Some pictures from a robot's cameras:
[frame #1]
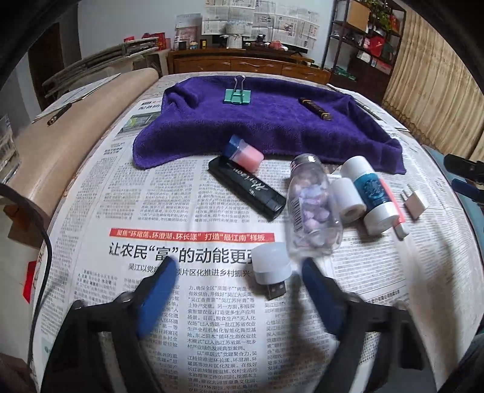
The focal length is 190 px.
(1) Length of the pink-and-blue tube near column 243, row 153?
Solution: 0.034 metres
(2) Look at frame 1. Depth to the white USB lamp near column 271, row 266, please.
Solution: 0.104 metres
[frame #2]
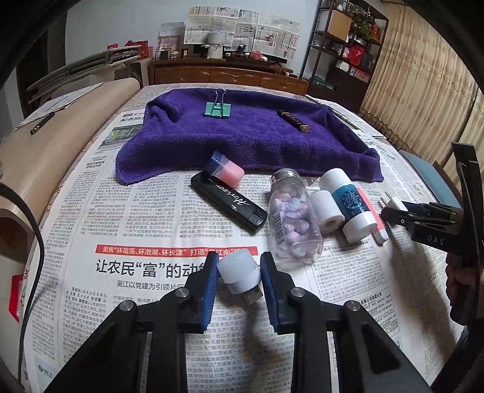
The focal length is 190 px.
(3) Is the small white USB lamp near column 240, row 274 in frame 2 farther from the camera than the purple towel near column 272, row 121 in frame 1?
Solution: no
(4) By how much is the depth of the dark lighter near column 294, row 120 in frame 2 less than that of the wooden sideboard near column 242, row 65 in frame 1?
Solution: 1.242 metres
